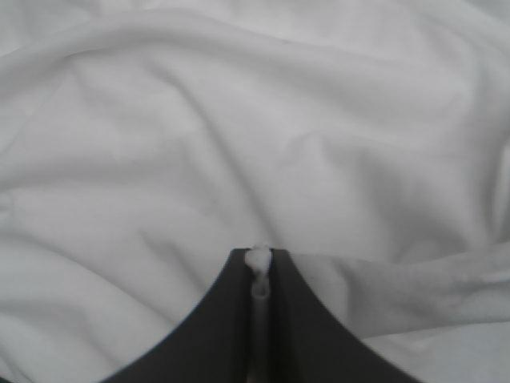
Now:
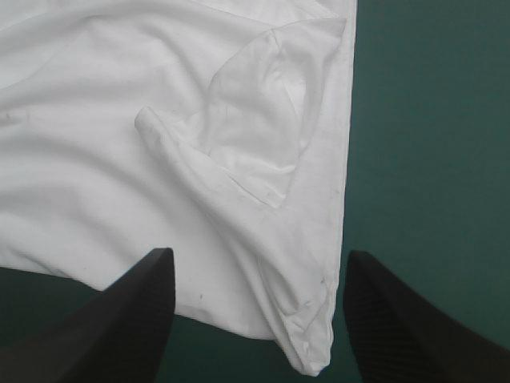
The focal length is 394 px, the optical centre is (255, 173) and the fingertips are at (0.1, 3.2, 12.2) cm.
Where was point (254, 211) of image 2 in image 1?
out of view
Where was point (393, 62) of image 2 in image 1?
out of view
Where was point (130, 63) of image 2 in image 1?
[134, 130]
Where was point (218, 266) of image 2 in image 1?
out of view
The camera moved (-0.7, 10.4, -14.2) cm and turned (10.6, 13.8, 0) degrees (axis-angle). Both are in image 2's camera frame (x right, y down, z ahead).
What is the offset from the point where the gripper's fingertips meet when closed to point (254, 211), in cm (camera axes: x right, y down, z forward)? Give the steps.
Same point in image 1: out of view, so can't triangulate
Depth by eye ~ 30.5 cm
Right of the camera = (x - centre x) * depth / focal length = (254 - 255) * 30.5 / 394 = -0.1 cm
Down from the camera = (y - centre y) * depth / focal length = (211 - 173) * 30.5 / 394 = 2.9 cm
From the fingertips = (right, down, depth) - fingertips = (-0.1, 2.9, 30.5) - (0.1, 3.2, 12.2) = (-0.2, -0.3, 18.3) cm
Between the fingers? no
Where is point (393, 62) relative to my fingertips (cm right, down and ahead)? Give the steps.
Same point in image 1: out of view, so can't triangulate
Depth by eye ~ 31.1 cm
Right of the camera = (x - centre x) * depth / focal length = (393 - 255) * 31.1 / 394 = 10.9 cm
Down from the camera = (y - centre y) * depth / focal length = (62 - 173) * 31.1 / 394 = -8.8 cm
From the fingertips = (right, down, depth) - fingertips = (10.9, -8.8, 31.1) - (0.1, 3.2, 12.2) = (10.8, -12.0, 18.9) cm
Between the fingers? no
